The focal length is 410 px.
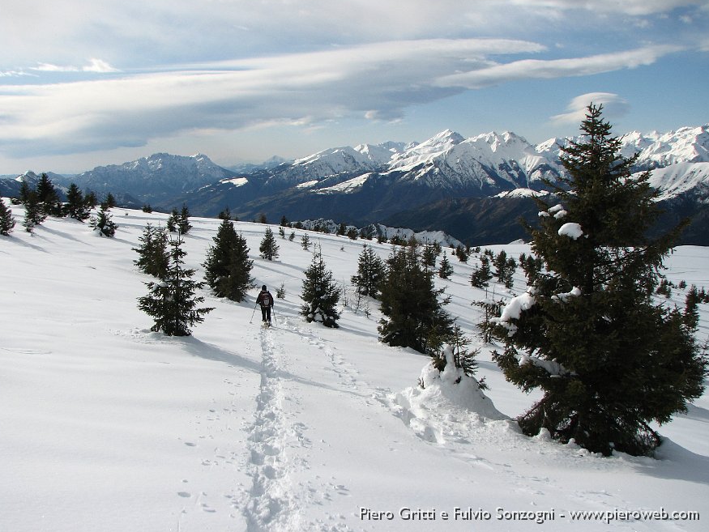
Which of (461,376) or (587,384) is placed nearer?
(587,384)

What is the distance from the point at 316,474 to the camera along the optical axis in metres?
5.45

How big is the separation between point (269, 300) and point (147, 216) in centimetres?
6970

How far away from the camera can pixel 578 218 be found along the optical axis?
8.45m

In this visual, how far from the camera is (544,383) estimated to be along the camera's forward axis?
8.18m

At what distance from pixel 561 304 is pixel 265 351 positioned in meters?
9.27

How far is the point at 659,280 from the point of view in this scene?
8045mm

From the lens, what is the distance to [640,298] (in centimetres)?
776

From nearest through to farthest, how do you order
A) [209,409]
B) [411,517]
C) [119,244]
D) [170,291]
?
[411,517]
[209,409]
[170,291]
[119,244]

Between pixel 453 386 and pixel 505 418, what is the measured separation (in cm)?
138

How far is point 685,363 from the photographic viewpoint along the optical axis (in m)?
16.5

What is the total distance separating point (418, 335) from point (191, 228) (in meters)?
56.4

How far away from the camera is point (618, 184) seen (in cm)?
809

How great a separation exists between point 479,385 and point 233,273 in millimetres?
21096

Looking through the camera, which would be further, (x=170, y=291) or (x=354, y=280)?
(x=354, y=280)

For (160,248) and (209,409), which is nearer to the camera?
(209,409)

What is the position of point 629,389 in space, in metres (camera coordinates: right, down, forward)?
(5.03, 2.26, 7.46)

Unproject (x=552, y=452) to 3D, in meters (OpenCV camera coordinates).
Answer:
(3.71, 3.50, 7.63)

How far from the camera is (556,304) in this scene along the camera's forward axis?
803cm

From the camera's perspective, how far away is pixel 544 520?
5098 millimetres

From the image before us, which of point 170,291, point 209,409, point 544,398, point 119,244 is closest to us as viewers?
point 209,409

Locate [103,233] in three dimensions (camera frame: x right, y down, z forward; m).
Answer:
(-27.55, -3.54, 44.21)

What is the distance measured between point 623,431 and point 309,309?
58.7ft
